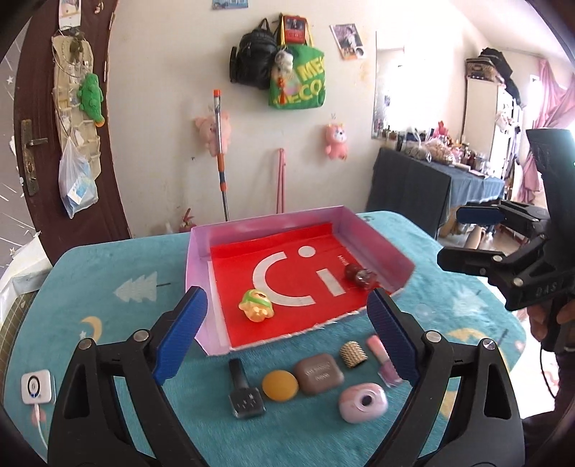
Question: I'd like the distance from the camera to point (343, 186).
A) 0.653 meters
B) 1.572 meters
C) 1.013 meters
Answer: B

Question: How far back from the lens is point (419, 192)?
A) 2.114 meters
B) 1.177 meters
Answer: B

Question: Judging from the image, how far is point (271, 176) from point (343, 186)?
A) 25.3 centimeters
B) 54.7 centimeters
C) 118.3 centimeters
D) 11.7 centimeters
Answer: B

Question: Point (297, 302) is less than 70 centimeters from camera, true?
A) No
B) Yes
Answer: B

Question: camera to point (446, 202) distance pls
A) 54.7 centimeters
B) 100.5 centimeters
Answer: B

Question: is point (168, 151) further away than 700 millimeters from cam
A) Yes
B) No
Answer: A

